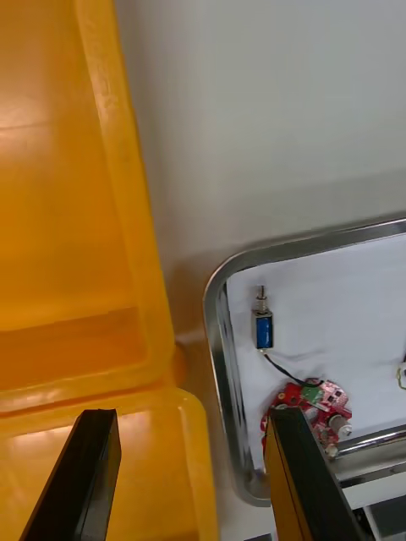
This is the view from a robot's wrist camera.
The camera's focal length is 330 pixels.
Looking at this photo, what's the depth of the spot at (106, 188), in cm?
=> I'd estimate 22.3 cm.
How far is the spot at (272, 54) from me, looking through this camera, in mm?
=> 214 mm, roughly.
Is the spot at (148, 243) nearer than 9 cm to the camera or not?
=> nope
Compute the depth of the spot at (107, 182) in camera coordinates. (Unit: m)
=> Roughly 0.222 m from the viewpoint.
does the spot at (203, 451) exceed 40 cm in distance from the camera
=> nope
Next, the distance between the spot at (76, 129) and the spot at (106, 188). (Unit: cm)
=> Around 4.1 cm.
